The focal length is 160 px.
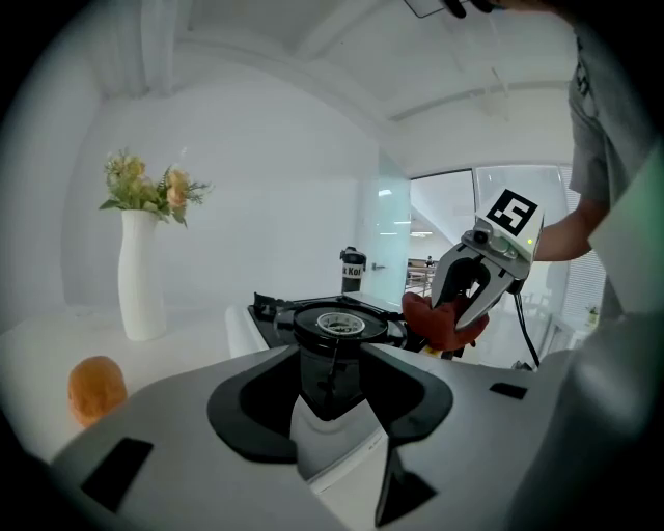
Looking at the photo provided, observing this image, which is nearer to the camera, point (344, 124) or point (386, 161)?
point (344, 124)

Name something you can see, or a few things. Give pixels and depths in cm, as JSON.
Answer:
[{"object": "cloth", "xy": [441, 324], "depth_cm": 15.1}]

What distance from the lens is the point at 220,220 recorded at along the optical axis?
78.3cm

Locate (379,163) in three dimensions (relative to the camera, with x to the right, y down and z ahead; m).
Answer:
(0.551, -1.201, 1.574)

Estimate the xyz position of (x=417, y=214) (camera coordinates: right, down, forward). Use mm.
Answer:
(1720, -1063, 2816)

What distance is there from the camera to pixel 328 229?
1261 mm

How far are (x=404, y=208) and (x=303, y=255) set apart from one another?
162.8cm

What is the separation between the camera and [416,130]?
158.8cm

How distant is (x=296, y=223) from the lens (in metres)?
1.083

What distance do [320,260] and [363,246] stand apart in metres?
0.535

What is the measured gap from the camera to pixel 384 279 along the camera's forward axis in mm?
1831

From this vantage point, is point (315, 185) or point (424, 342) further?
point (315, 185)

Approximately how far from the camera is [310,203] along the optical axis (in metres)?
1.133

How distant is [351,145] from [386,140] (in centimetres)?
78.9

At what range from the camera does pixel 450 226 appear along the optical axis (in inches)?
124.41

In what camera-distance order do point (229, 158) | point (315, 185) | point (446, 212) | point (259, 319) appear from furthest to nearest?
point (446, 212), point (315, 185), point (229, 158), point (259, 319)

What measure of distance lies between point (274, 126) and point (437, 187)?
97.36 inches

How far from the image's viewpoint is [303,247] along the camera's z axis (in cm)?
114.1
